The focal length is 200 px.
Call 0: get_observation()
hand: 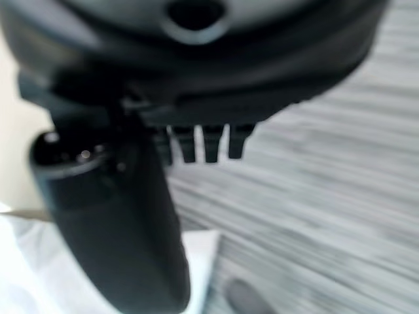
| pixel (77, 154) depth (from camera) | 65 millimetres |
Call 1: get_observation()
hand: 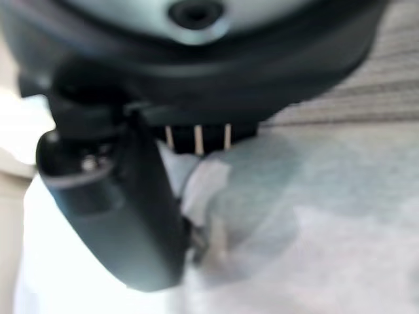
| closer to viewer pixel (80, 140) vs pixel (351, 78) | Pixel (80, 140) |
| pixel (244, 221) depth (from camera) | 114 millimetres |
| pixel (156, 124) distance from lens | 85 millimetres |
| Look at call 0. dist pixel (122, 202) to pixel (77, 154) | 21 millimetres |
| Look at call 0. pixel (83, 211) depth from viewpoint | 61 millimetres |
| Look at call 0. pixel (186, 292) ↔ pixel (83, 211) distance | 68 millimetres |
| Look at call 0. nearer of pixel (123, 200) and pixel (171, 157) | Pixel (123, 200) |
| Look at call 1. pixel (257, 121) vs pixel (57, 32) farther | Pixel (257, 121) |
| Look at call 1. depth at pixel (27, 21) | 38 millimetres |
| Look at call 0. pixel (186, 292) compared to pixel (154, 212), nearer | Pixel (154, 212) |
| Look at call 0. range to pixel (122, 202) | 65 millimetres |
